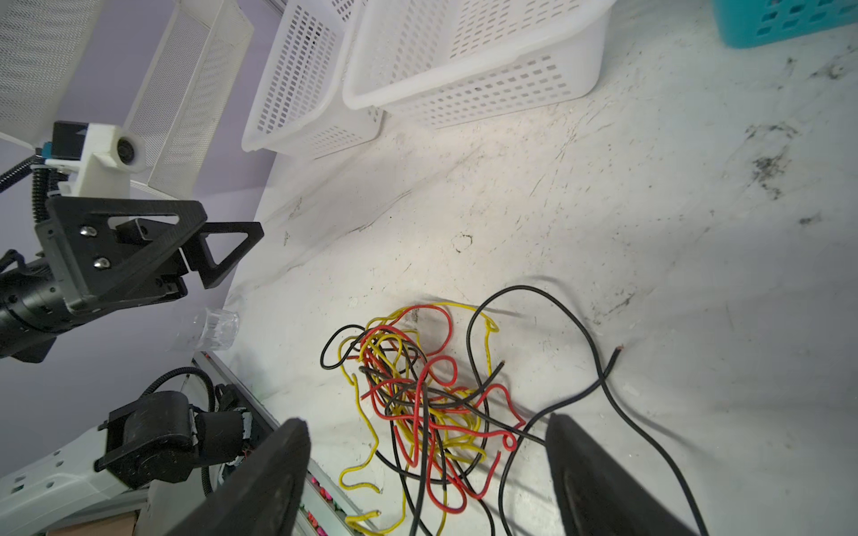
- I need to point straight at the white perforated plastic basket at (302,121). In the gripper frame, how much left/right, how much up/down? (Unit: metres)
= left 0.145 / up 0.062
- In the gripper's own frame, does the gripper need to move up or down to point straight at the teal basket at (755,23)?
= up
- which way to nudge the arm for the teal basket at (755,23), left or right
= right
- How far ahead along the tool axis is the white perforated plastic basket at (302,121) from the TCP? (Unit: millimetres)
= 344
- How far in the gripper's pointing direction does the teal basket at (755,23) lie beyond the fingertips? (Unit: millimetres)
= 159
